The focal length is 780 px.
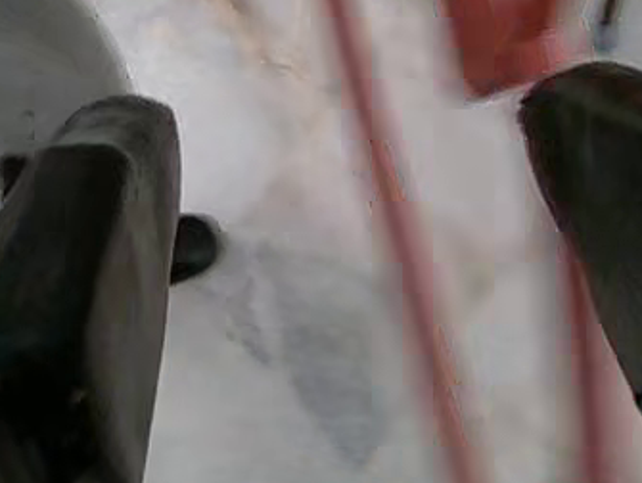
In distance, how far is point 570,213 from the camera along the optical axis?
91 mm

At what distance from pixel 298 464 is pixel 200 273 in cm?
21.7

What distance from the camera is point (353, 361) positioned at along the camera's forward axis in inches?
31.54

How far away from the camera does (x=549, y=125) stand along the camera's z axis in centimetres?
9.8

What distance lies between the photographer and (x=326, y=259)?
83.9 centimetres

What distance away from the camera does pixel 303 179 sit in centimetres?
87.0

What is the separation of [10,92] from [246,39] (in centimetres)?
65.8

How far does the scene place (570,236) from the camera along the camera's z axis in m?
0.095

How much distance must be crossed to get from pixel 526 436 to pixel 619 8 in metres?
0.519

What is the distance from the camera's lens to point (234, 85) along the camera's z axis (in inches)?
35.97

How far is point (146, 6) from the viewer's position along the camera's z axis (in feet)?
3.141

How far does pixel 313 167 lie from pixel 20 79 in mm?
580

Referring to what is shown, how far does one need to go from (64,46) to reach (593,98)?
279 millimetres

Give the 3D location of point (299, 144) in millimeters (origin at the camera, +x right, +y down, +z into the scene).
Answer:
(-24, -111, 885)

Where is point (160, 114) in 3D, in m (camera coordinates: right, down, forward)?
(-0.020, -0.016, 0.094)

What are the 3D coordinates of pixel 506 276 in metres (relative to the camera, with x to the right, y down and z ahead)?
(0.193, 0.035, 0.826)

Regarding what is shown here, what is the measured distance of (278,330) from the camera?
32.03 inches
